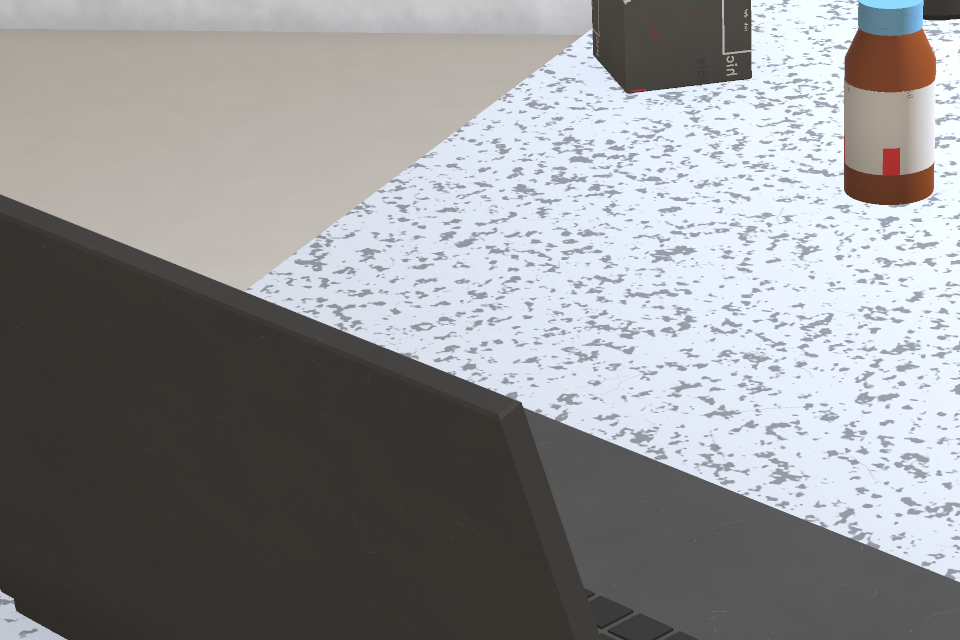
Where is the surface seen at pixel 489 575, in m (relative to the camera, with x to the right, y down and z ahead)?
(0.003, 0.069, 0.822)

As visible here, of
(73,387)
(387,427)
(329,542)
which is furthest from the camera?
(73,387)

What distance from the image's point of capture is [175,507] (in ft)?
3.114

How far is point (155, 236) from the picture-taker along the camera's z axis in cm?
340.0

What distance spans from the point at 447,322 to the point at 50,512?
343 millimetres

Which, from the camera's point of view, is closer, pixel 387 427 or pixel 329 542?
pixel 387 427

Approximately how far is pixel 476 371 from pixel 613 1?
1.224 feet

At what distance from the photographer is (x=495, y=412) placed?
767 millimetres

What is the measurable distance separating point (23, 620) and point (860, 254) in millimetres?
461

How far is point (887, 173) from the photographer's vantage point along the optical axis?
1439 mm

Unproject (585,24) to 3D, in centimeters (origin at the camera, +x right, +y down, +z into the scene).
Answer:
(13.7, -38.4, 397.9)

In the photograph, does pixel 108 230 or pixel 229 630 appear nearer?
pixel 229 630

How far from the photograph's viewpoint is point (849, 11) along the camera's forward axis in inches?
67.59

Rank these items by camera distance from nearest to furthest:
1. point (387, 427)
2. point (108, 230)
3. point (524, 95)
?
point (387, 427)
point (524, 95)
point (108, 230)

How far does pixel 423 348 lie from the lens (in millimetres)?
1316

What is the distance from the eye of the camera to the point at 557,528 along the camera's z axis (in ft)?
2.599

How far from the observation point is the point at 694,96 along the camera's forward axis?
159.7 cm

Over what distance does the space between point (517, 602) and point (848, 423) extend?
1.422 ft

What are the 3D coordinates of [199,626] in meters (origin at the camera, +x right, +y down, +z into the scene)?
(-0.091, 0.099, 0.995)

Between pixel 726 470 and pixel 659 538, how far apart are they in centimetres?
8.4

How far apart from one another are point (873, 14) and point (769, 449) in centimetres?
29.0

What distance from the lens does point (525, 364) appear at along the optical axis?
129.6 cm
